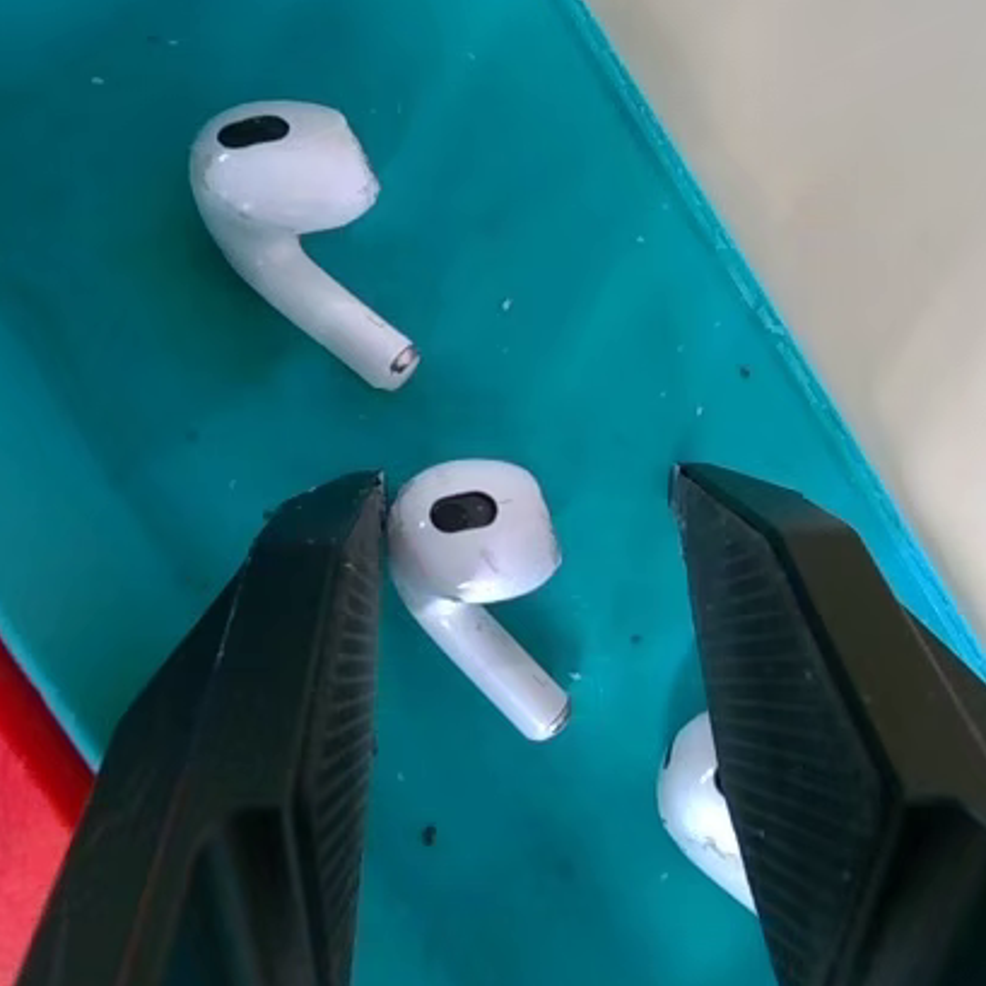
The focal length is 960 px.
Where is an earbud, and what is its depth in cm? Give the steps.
Pixel: (278, 167)
Edge pixels: (246, 104), (376, 387)
Size in the image = √((376 − 246)² + (387 − 104)²) = 311 px
Actual size ≈ 3.3 cm
Depth = focal length × actual size / size in the image = 960 × 3.3 / 311 = 10.2 cm
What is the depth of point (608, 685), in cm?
11.6
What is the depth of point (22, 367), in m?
0.104
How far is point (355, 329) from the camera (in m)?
0.106
